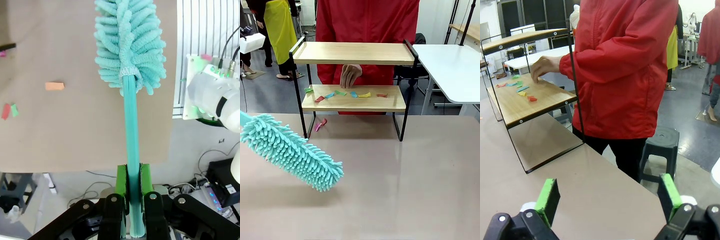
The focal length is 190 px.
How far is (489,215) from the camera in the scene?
1.195 feet

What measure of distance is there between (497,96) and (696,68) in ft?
14.972

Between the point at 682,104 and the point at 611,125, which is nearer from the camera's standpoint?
the point at 611,125

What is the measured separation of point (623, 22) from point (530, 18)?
637.9 cm

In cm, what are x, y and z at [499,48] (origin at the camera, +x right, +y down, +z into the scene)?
(-20.6, -14.8, 33.2)

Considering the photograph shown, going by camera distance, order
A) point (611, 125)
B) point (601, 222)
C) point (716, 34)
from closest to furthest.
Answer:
point (601, 222) → point (611, 125) → point (716, 34)

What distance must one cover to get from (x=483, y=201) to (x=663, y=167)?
140.7cm

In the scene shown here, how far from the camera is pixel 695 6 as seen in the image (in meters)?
3.592

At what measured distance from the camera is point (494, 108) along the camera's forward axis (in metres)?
0.893

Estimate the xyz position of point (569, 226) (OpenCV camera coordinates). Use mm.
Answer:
(-64, 222, 348)

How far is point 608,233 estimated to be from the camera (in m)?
0.330

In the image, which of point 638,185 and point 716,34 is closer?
point 638,185

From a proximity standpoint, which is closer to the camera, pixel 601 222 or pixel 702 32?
pixel 601 222

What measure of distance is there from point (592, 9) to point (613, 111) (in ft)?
1.139

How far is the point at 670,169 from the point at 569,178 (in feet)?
3.427

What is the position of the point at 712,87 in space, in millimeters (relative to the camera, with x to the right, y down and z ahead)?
(1375, -405, 2006)

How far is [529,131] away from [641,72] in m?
0.452

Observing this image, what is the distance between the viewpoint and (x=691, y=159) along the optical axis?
5.252 ft

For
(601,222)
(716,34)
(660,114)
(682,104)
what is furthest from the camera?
(682,104)

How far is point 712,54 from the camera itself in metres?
1.797

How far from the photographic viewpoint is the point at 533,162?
0.532 metres

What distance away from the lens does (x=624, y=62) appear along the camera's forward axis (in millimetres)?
471

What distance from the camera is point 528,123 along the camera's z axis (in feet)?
2.394
